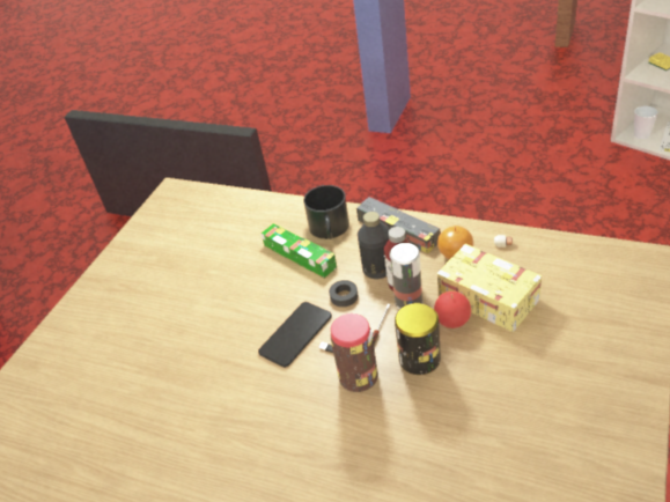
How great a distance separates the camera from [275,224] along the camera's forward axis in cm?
152.9

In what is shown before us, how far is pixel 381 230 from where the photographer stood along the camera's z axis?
1361 millimetres

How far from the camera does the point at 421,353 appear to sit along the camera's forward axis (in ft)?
3.904

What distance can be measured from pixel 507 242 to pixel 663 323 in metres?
0.325

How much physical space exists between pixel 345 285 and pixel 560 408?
46.4cm

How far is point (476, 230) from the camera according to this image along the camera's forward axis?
149.0 cm

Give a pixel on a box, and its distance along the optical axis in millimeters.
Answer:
(412, 224), 1472 millimeters

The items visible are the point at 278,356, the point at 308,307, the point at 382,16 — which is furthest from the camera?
the point at 382,16

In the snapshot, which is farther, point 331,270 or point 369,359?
point 331,270

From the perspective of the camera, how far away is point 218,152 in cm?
246.1

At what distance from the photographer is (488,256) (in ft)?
4.389

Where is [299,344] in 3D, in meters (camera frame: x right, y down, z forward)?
(-0.066, 0.172, 1.312)

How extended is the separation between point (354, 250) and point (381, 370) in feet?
1.065

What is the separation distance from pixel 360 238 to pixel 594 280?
0.447 meters

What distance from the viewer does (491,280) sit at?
1291 millimetres

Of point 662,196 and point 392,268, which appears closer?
point 392,268

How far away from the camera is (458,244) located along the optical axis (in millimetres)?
1387

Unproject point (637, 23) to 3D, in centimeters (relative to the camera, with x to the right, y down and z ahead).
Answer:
(107.5, -80.9, 254.0)

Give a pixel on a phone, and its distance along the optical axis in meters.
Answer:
(294, 334), 1.331 meters

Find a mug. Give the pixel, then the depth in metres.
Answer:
[330,219], 1.497 metres
